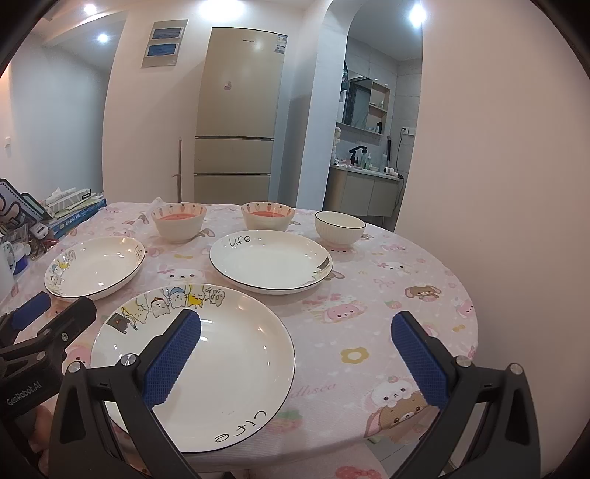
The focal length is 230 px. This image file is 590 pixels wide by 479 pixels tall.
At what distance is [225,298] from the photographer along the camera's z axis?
0.865ft

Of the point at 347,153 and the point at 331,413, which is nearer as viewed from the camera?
the point at 331,413

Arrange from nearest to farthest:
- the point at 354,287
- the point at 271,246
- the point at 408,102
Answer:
the point at 354,287 → the point at 271,246 → the point at 408,102

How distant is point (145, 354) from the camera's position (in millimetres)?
64

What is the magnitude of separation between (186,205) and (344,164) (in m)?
1.501

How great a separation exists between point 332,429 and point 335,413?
1.8 centimetres

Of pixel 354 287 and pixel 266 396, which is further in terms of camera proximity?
pixel 354 287

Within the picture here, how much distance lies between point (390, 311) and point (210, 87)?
1495 millimetres

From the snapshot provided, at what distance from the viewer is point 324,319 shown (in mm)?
288

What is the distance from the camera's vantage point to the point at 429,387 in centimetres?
6.3

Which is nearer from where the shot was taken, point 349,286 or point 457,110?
point 349,286

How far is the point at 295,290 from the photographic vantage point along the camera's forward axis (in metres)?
0.297

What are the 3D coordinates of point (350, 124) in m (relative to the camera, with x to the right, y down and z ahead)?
(0.569, -1.230, 1.999)

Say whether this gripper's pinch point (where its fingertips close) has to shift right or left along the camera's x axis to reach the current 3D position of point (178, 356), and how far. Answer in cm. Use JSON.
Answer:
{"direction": "left", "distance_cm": 5.0}

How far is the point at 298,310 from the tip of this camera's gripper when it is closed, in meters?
0.177

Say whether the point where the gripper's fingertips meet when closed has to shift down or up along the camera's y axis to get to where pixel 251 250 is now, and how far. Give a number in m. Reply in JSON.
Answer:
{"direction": "up", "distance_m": 0.029}

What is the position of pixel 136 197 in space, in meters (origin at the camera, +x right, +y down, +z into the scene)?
(-1.378, -0.427, 1.601)

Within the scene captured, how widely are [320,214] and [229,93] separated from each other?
117.7cm

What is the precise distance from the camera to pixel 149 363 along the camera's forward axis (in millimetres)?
61

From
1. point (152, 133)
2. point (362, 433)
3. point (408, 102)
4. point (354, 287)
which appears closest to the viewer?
point (362, 433)

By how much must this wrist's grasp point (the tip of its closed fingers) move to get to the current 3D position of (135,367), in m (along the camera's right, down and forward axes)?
(-0.056, 0.006, -0.073)

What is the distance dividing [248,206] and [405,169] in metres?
2.119

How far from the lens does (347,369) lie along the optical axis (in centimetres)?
21.6

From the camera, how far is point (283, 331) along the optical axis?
0.217 metres

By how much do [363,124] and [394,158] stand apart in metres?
0.512

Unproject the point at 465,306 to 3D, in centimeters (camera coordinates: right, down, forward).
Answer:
(32.8, 11.5, 33.2)

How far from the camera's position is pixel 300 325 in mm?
273
